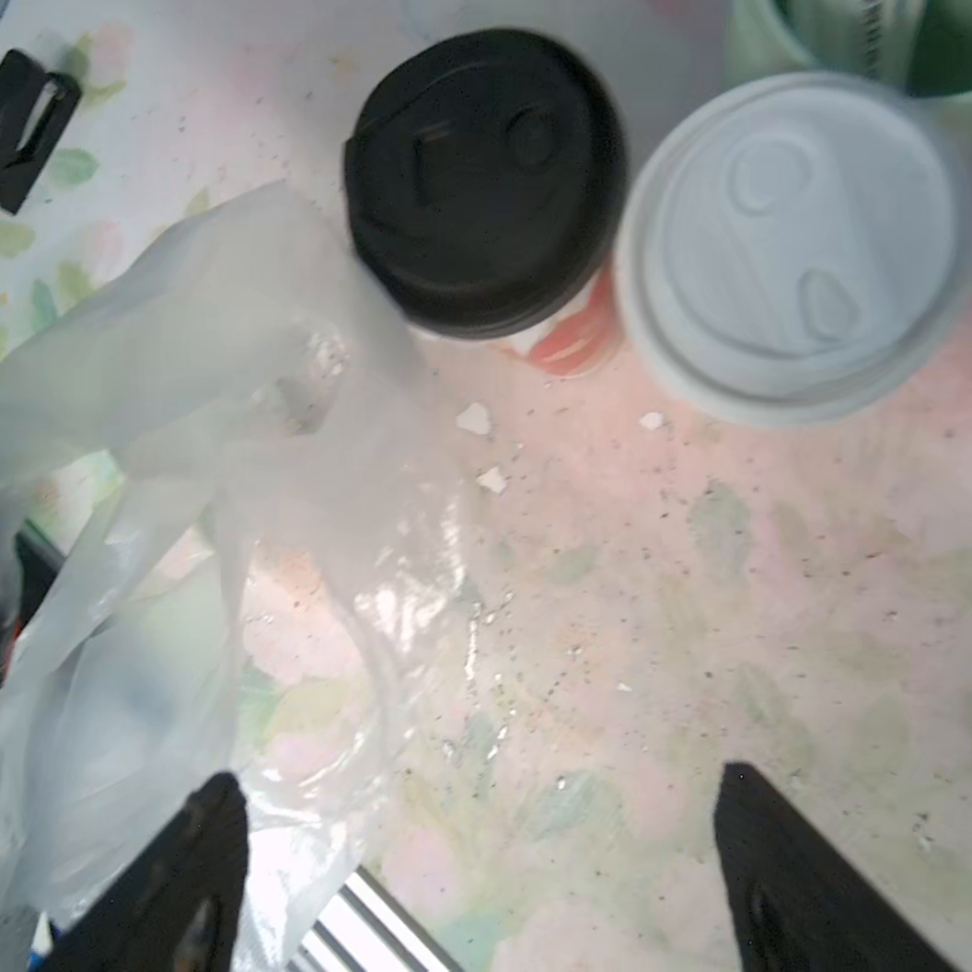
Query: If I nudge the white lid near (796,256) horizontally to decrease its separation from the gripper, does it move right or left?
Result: Left
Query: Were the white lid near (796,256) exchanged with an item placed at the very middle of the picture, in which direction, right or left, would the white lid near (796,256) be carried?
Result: Left
